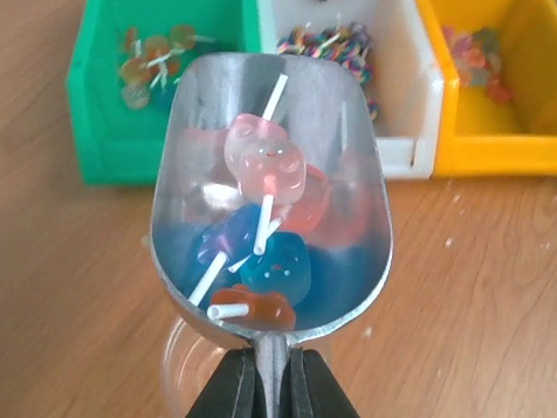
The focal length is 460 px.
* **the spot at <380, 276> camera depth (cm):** 10.6
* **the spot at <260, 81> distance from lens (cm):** 14.6
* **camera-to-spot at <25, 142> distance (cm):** 34.6
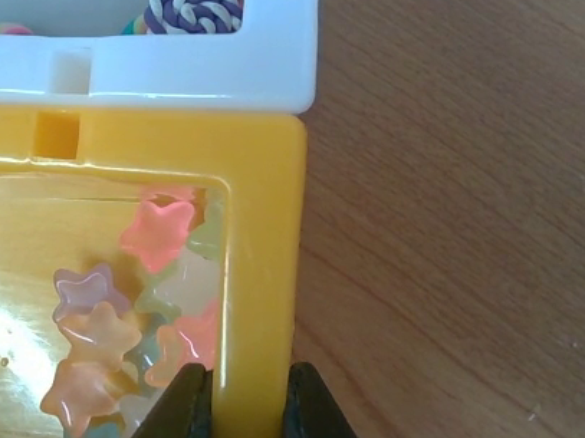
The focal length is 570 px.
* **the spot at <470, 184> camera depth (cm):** 14.8
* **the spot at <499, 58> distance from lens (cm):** 14.8
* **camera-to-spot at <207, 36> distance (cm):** 7.7
